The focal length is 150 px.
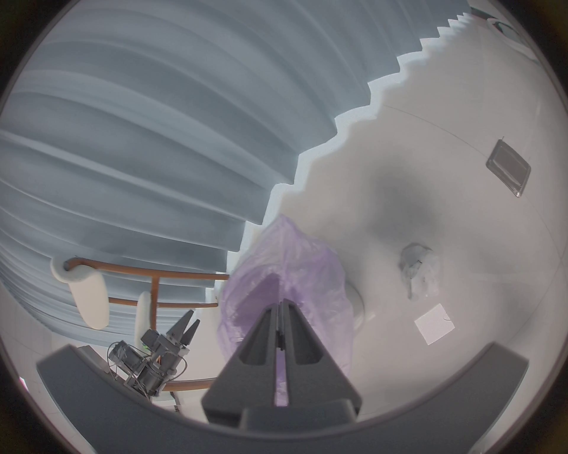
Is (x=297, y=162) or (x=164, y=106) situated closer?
(x=164, y=106)

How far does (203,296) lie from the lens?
893mm

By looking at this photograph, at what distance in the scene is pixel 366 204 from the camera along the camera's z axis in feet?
1.281

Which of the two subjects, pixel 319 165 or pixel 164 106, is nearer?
pixel 164 106

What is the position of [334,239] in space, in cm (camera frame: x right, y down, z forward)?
(14.7, 3.6, 43.6)

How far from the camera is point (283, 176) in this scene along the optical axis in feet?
1.710

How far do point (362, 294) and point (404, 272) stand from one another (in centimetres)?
13.4

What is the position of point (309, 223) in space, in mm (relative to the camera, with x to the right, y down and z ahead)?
(87, -13, 509)

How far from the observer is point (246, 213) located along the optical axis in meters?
0.574

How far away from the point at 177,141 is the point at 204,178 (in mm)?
140

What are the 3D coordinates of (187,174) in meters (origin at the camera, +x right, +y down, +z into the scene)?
(-0.288, -0.158, 0.399)

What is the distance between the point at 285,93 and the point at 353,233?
1.404ft

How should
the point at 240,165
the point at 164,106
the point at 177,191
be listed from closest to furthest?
1. the point at 164,106
2. the point at 177,191
3. the point at 240,165

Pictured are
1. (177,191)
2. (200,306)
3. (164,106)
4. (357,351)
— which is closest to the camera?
(164,106)

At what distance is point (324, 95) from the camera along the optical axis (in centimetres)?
36.9

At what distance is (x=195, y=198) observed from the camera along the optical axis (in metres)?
0.432

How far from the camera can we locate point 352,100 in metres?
0.398

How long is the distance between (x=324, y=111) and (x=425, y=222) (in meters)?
0.432

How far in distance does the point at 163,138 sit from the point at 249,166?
0.285m

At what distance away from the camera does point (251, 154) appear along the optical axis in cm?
41.8

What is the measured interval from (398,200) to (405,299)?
0.774ft

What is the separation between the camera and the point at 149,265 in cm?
53.9

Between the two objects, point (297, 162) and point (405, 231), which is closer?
point (405, 231)
